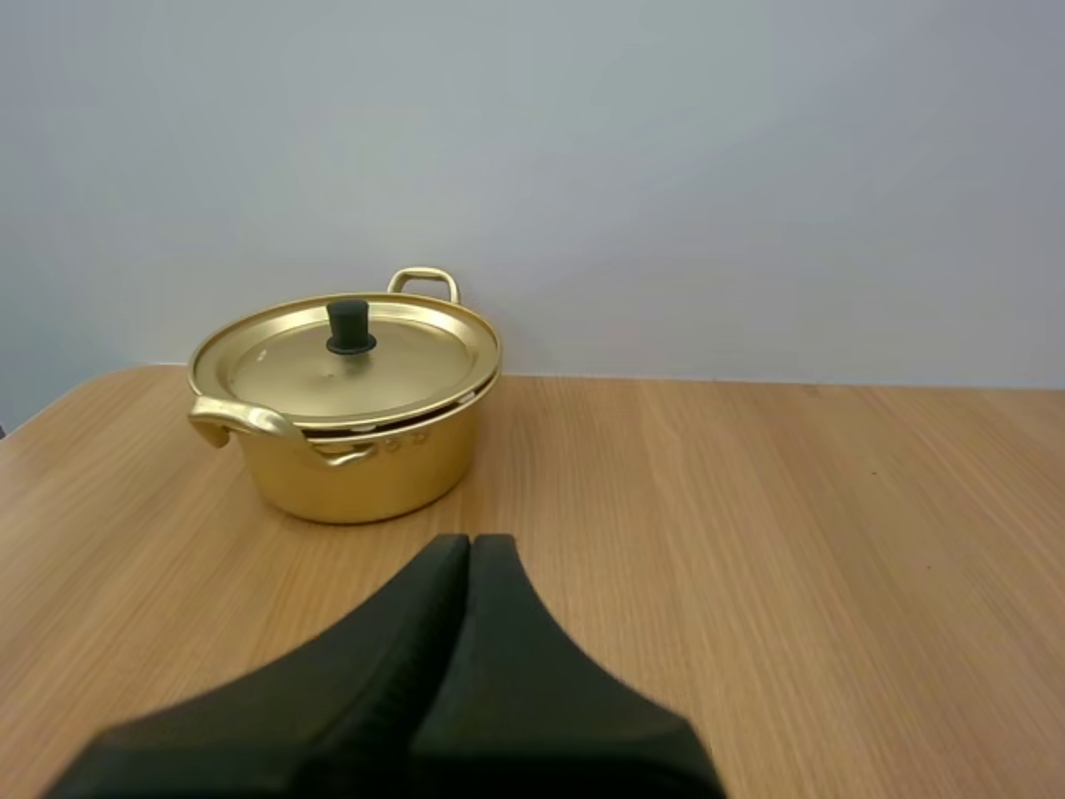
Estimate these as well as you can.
The physical width of the gold pot comes out to 6 inches.
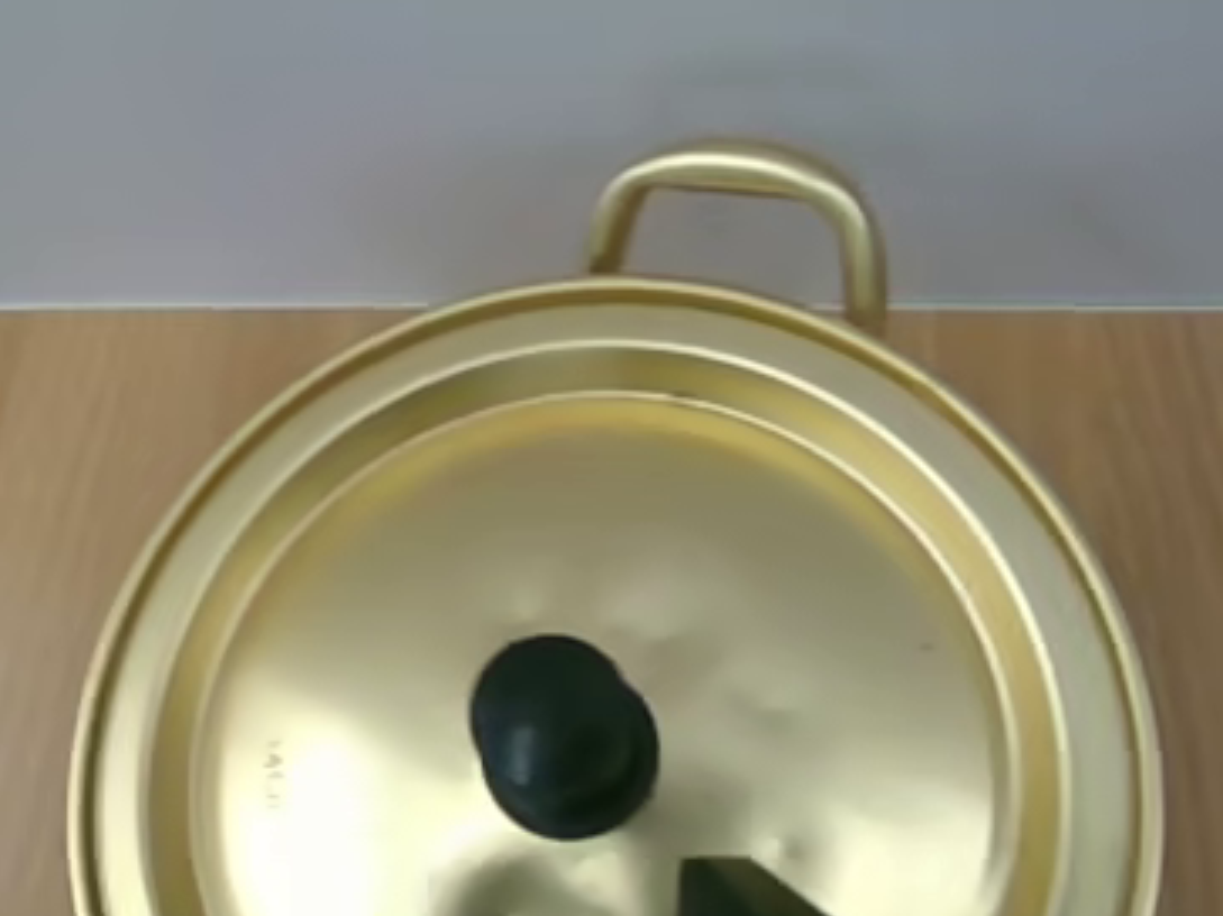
The physical width of the small black knob comes out to 1 inch.
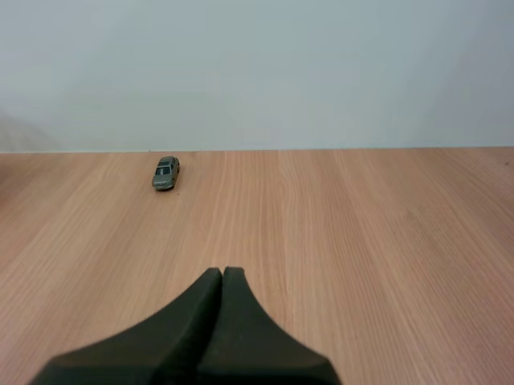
The physical width of the car comes out to 1 inch.
